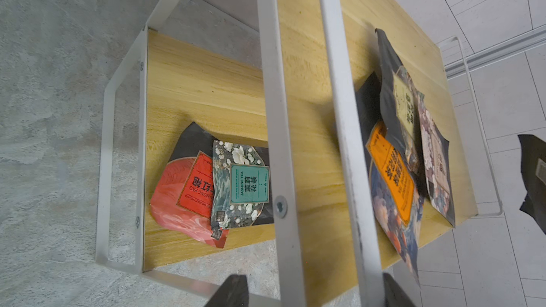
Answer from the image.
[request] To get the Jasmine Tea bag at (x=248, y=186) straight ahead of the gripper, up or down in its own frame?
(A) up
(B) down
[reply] (B)
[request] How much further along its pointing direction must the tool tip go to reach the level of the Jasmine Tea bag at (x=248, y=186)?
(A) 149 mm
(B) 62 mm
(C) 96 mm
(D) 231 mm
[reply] (A)
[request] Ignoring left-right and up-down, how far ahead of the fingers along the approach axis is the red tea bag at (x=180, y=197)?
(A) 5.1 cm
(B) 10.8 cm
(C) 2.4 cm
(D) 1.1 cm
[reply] (B)
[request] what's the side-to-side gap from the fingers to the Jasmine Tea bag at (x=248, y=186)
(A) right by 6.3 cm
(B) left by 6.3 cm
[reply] (B)
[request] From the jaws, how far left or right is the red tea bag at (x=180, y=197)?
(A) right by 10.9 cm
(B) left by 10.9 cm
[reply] (B)
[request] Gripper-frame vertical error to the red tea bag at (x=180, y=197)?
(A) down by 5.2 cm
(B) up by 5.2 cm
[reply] (A)
